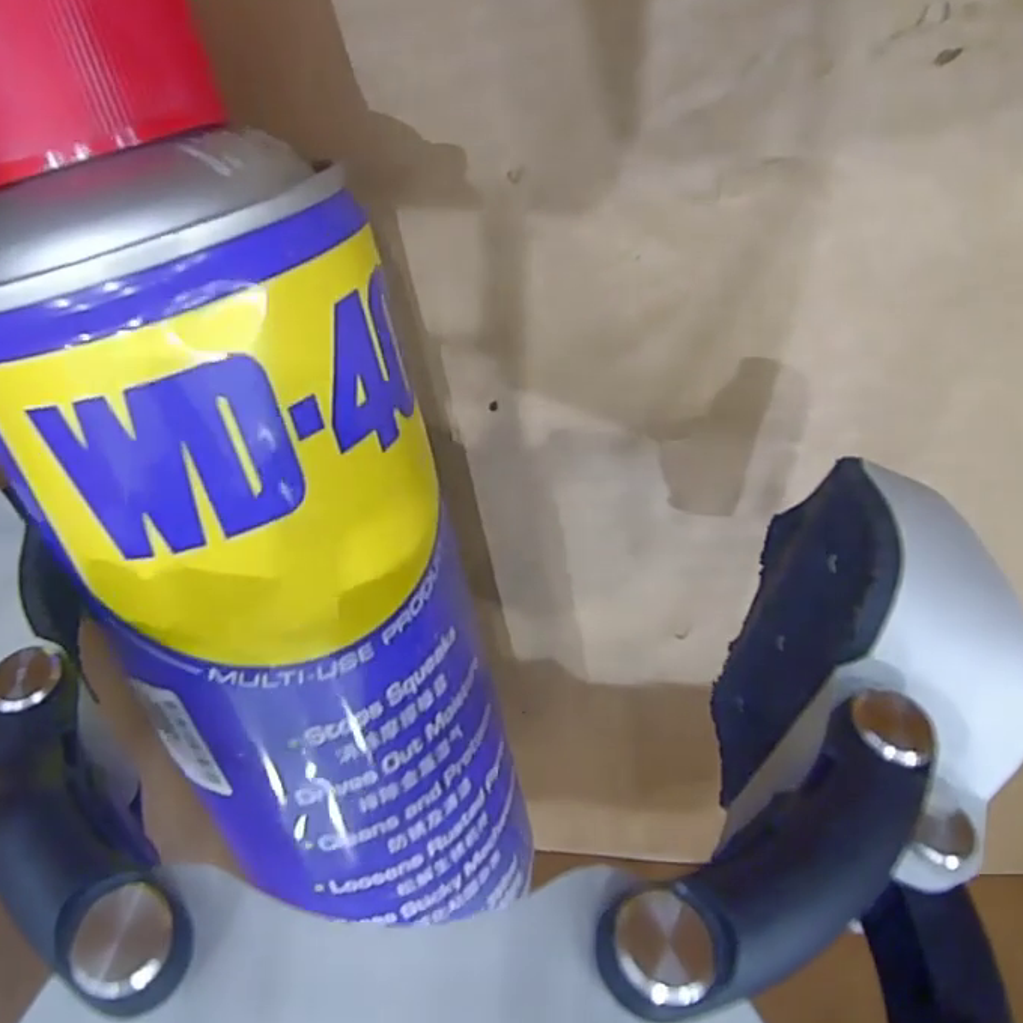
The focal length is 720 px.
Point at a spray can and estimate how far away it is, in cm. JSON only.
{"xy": [166, 309], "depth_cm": 8.6}
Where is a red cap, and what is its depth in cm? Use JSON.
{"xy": [59, 21], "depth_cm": 8.7}
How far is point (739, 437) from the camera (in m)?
0.134
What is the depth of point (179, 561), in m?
0.098
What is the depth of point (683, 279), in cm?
12.2
